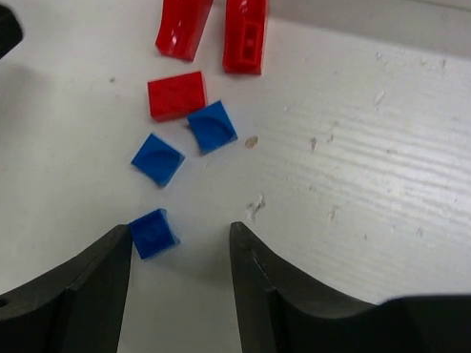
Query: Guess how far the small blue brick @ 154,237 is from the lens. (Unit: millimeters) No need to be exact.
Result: 154 mm
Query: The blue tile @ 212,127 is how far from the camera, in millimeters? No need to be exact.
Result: 154 mm
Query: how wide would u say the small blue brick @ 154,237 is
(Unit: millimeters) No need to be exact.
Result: 16 mm
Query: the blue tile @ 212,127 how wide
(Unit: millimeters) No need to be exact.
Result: 16 mm
